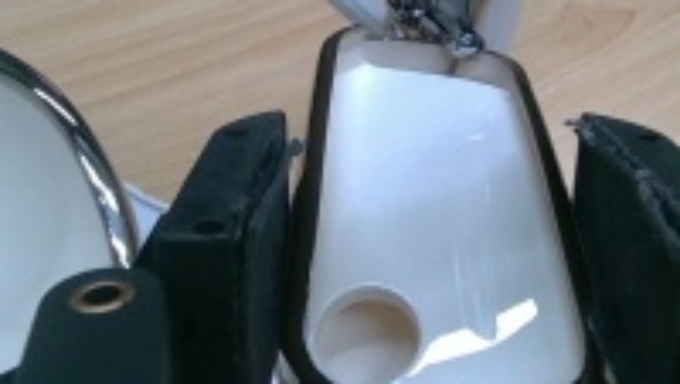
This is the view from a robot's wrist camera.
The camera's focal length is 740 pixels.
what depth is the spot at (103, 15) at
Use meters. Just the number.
0.294
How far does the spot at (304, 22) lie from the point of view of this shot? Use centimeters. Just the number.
29.4
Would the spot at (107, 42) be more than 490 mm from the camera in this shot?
no
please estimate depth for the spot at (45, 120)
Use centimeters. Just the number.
15.3
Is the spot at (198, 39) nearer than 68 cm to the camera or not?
yes
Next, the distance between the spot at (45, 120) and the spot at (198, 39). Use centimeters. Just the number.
14.2
